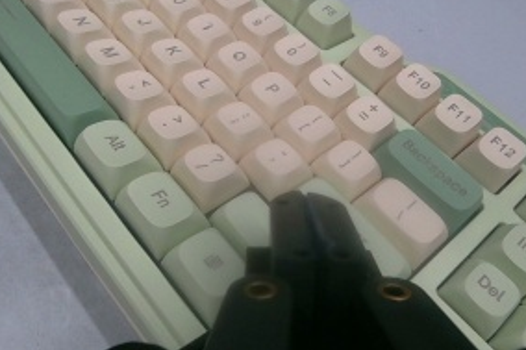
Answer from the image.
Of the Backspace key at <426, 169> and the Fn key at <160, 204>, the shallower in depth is the Fn key.
